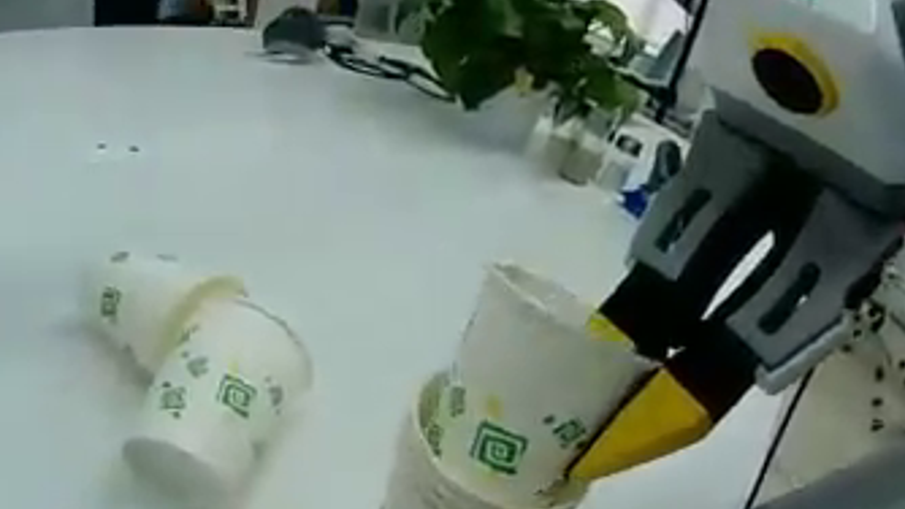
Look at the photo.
1. Please say whether the paper cup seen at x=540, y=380 is narrow enough for gripper fingers that open to 3cm.
No.
2. Vertically in the image, from the paper cup to the potted plant: up or down?
Up.
3. So to get the paper cup to the potted plant, are we moving it closer to the camera or farther from the camera?
Farther.
